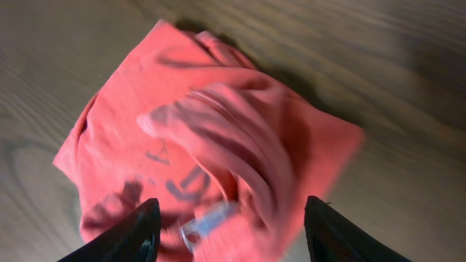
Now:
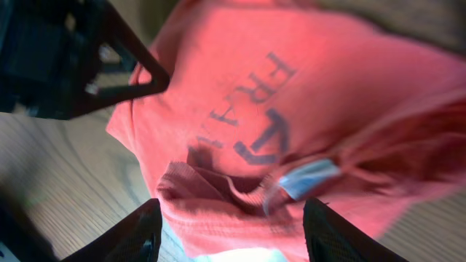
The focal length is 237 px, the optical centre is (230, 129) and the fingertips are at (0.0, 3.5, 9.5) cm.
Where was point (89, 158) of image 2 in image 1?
[35, 191]
